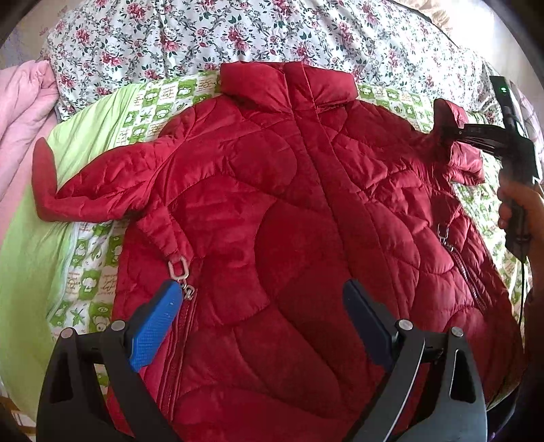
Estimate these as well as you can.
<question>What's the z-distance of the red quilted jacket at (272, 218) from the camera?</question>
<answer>0.215 meters.</answer>
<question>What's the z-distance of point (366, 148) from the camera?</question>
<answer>0.288 meters.</answer>
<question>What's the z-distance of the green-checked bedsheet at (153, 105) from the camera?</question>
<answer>0.348 meters.</answer>
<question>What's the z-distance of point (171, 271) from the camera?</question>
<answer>0.182 meters.</answer>
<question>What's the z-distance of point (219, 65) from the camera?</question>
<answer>0.355 meters.</answer>
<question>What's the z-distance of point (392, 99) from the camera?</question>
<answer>0.372 meters.</answer>
